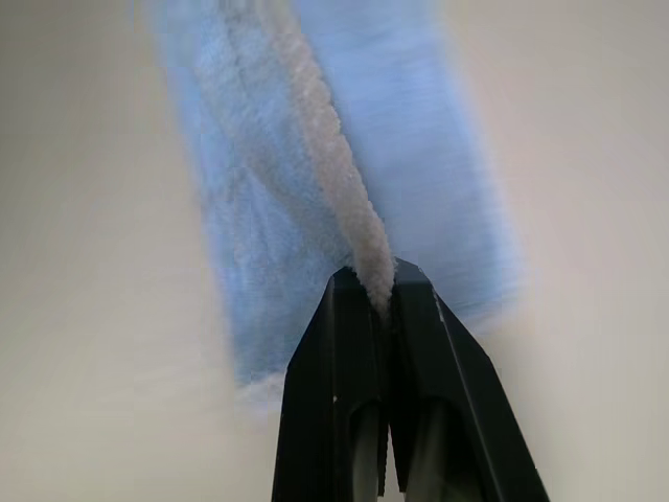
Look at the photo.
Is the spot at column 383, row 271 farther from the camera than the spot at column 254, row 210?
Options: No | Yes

No

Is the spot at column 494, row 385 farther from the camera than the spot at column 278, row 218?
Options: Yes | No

No

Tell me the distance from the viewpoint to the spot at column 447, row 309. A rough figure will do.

3 inches.

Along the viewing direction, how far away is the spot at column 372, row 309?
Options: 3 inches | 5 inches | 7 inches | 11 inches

3 inches

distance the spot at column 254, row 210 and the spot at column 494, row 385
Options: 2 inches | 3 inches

3 inches

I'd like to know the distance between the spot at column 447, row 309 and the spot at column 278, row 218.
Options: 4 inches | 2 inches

2 inches

